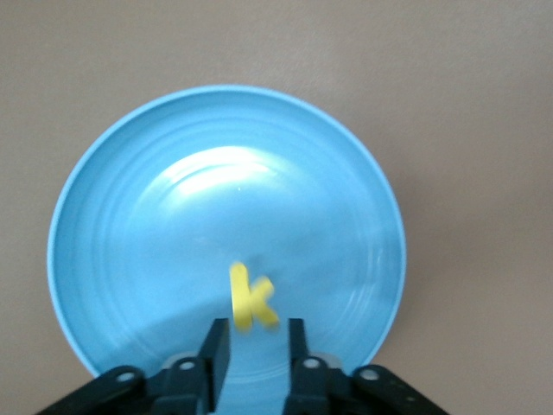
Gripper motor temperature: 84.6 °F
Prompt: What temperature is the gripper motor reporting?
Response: 84.6 °F

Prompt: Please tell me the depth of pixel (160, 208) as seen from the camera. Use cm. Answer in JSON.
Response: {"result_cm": 20.1}

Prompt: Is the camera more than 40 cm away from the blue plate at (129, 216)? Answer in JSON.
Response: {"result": false}

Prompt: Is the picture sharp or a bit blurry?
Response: The picture is a bit blurry and soft, with a bright glare in it.

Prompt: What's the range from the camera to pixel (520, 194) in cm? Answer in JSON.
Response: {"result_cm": 22.3}

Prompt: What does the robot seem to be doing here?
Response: Picking up or placing a small object

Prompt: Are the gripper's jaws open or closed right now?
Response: The gripper's jaws are open, with a gap between them.

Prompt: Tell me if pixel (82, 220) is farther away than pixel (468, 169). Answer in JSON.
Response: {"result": false}

